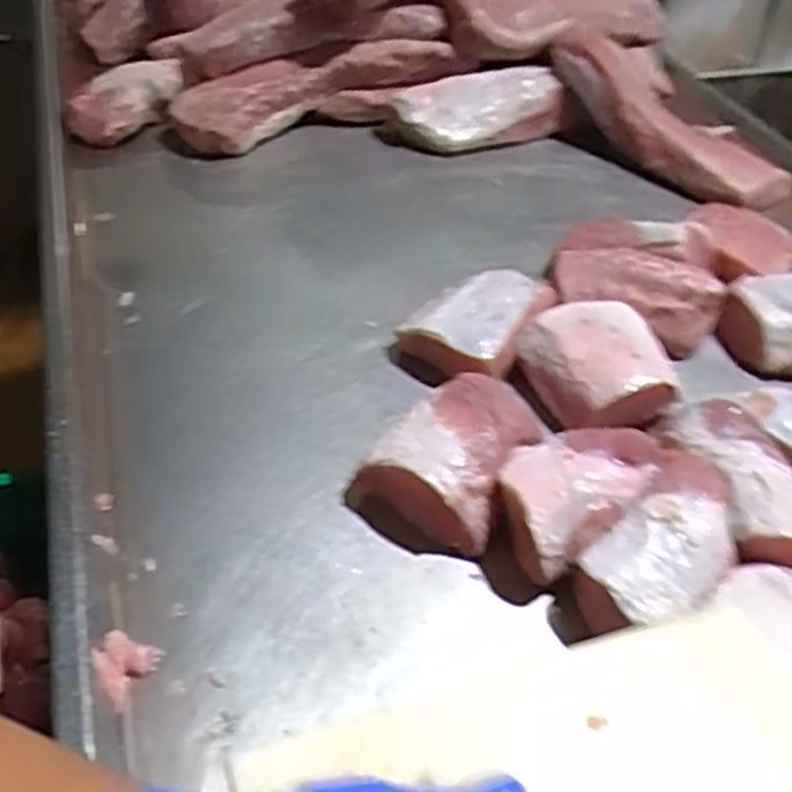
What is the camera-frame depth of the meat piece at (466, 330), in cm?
91.1
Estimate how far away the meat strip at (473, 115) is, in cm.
128.9
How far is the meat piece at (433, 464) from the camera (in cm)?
75.0
